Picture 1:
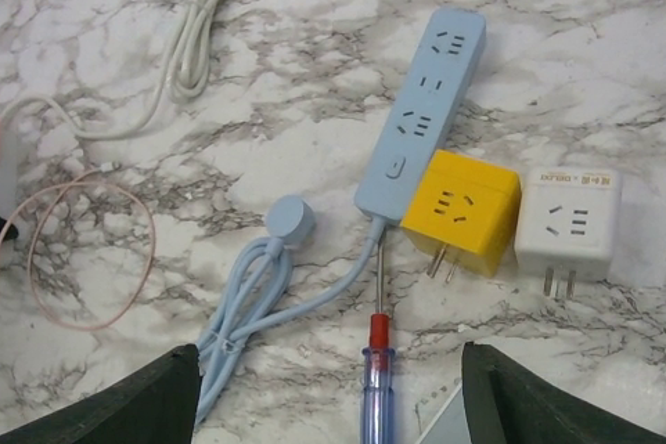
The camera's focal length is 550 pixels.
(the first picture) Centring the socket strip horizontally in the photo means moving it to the left.
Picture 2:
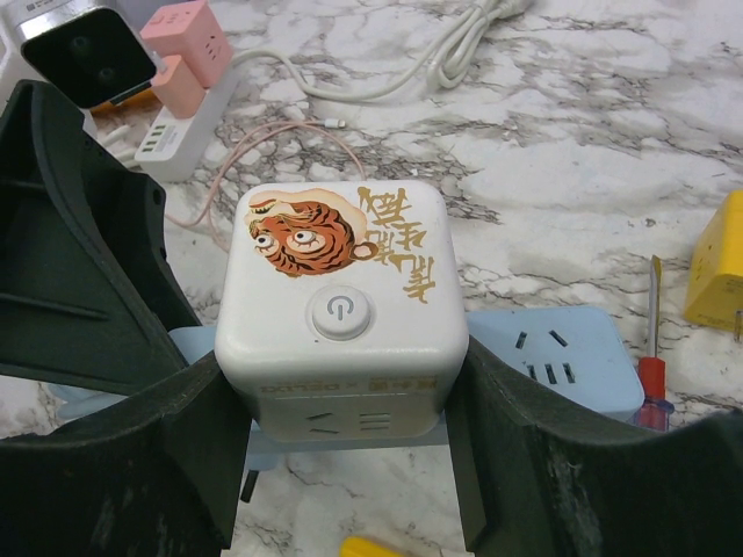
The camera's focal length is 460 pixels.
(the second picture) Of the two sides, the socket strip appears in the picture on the right.
